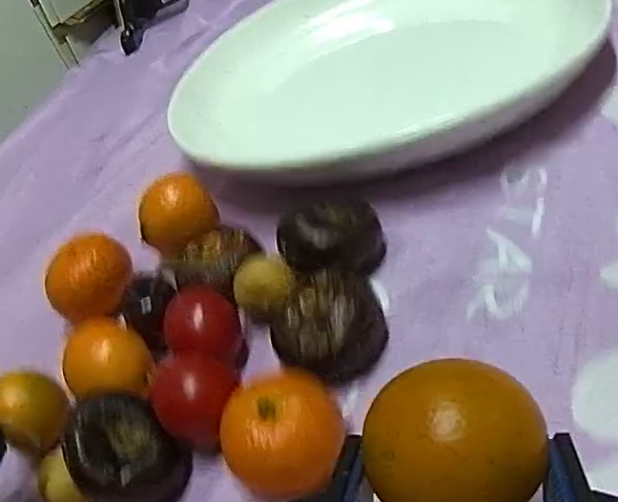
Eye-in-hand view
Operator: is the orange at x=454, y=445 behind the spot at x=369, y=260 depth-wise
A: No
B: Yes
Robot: A
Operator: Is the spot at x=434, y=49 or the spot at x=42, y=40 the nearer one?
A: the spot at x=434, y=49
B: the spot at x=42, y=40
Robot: A
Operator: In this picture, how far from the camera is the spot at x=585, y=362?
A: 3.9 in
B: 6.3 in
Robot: B
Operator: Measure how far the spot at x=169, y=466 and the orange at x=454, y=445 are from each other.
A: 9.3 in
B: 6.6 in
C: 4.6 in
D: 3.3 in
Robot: C
